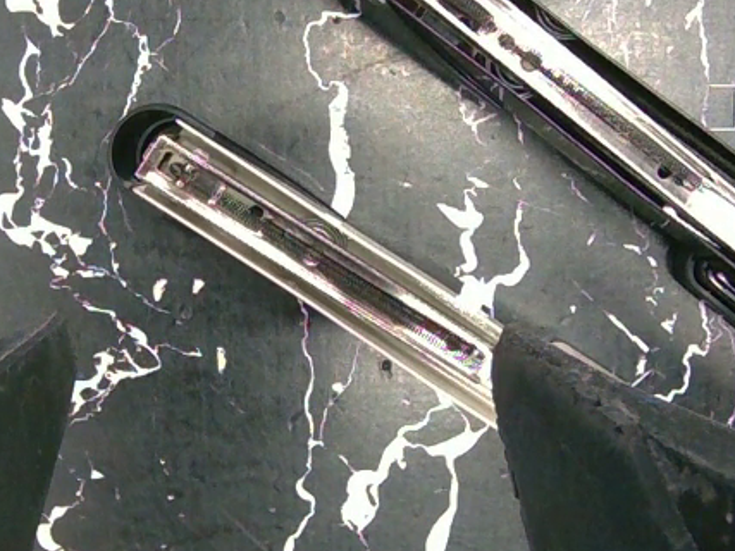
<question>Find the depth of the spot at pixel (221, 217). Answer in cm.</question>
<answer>19.5 centimeters</answer>
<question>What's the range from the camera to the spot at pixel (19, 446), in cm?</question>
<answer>11.6 centimeters</answer>
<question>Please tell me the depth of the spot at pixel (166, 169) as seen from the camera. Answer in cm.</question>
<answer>18.9 centimeters</answer>
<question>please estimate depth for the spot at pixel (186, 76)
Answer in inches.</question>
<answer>8.3 inches</answer>
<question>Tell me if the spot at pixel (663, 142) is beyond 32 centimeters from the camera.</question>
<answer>no</answer>
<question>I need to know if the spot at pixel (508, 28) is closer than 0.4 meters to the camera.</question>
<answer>yes</answer>
